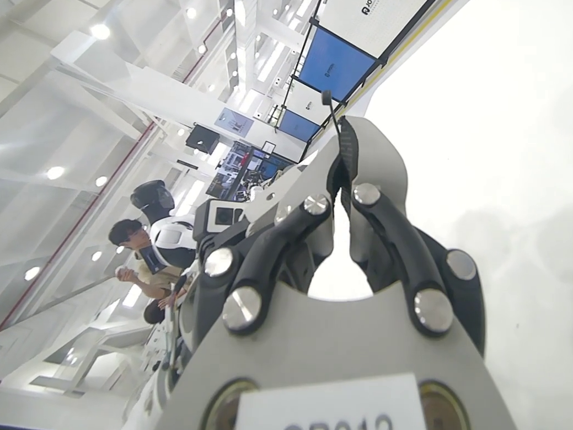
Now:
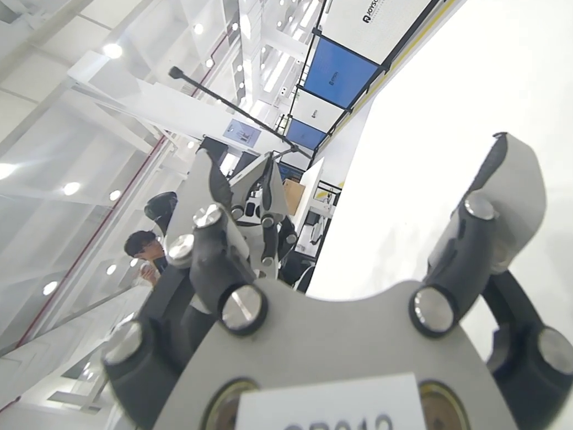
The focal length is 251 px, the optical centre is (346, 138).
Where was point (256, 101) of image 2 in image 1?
[249, 91]
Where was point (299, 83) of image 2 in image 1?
[294, 74]
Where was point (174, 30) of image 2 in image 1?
[165, 13]
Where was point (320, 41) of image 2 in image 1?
[317, 32]
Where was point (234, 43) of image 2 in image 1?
[228, 29]
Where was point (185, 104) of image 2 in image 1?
[175, 90]
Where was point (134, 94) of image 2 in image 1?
[122, 77]
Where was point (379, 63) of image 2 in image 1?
[376, 57]
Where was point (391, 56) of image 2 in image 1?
[388, 50]
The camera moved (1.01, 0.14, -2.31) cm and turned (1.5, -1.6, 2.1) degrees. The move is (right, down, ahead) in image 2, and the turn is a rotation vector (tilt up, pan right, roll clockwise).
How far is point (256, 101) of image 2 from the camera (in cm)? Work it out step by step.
Same point in image 1: (249, 91)
Lens distortion: small
Corrected for the turn = (249, 91) rotated by (-1.5, 1.6, -2.1) degrees = (256, 102)
Disparity in y = 102 - 101 = 1 px, too small to triangulate
Depth by eye ≈ 627.3 cm
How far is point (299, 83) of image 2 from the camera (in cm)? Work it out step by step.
Same point in image 1: (294, 74)
Lens distortion: small
Corrected for the turn = (294, 74) rotated by (-1.5, 1.6, -2.1) degrees = (299, 83)
Disparity in x = 299 - 299 = 0 px, too small to triangulate
Depth by eye ≈ 403.5 cm
